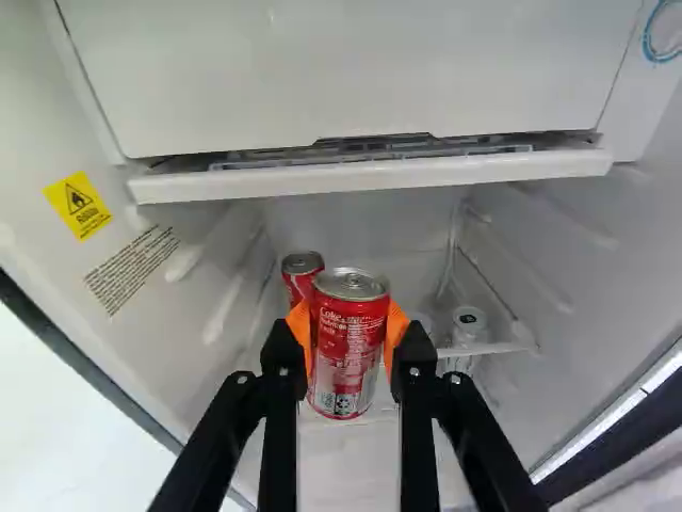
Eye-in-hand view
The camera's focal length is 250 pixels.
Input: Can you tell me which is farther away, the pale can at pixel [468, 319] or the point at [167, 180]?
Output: The pale can at pixel [468, 319].
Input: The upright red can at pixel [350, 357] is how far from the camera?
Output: 16.9 centimeters.
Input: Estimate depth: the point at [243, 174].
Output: 17.0 centimeters.
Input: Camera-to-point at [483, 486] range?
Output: 9.0 centimeters.
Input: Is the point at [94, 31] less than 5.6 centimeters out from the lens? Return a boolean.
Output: False
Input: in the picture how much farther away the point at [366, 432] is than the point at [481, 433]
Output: 47.8 centimeters.
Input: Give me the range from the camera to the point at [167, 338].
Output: 21.1 centimeters.
